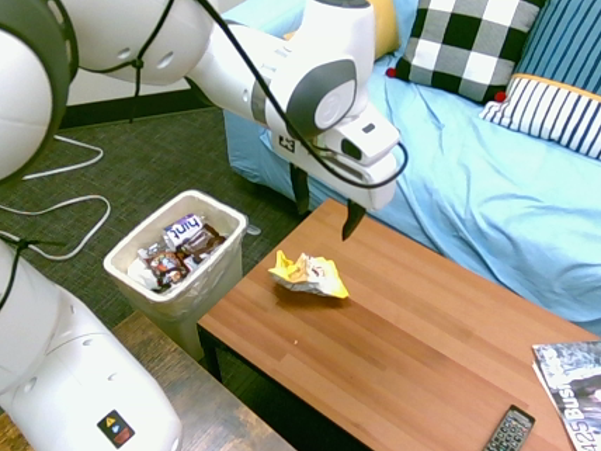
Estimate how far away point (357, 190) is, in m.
0.746
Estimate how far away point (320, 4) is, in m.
0.607
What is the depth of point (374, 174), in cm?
70.0
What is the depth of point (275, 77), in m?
0.586
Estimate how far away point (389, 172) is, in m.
0.718
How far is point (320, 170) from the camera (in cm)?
78.2
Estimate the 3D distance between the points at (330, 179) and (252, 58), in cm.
23.1
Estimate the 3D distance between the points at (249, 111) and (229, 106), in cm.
3.1
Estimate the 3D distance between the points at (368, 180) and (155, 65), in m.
0.383
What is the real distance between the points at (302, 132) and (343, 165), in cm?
15.1
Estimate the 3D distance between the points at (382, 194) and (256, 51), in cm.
25.1
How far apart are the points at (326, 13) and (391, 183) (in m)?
0.237
